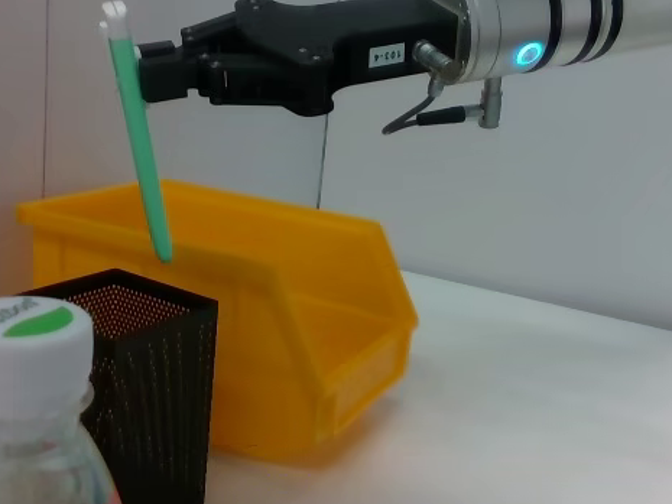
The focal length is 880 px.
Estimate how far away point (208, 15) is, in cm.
71.8
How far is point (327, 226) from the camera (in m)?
0.59
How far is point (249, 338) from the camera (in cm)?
47.7
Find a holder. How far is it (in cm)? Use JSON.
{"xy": [143, 403], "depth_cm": 39.3}
